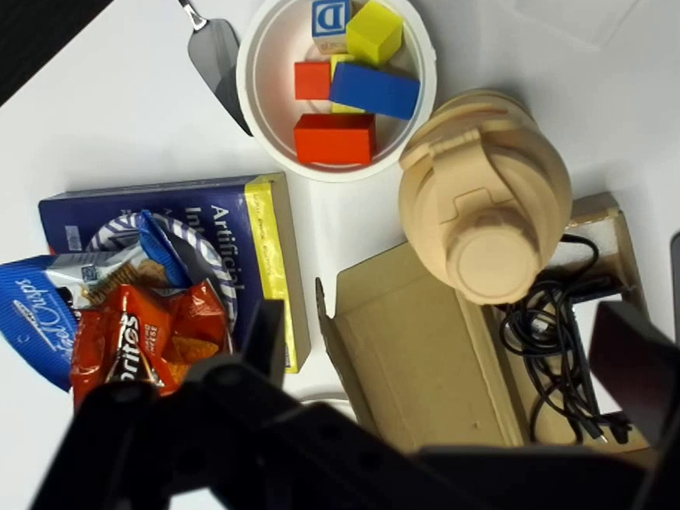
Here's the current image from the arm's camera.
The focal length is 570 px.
Query: What's the distance from my viewpoint to the point at (306, 295)?
Result: 55.8 centimeters
Query: what depth is the point at (383, 406) at
Result: 47.0 centimeters
Query: Looking at this photo, what's the depth of the point at (295, 285)?
Result: 53.9 centimeters
Query: Depth to the point at (582, 462), please.
Result: 9.4 centimeters
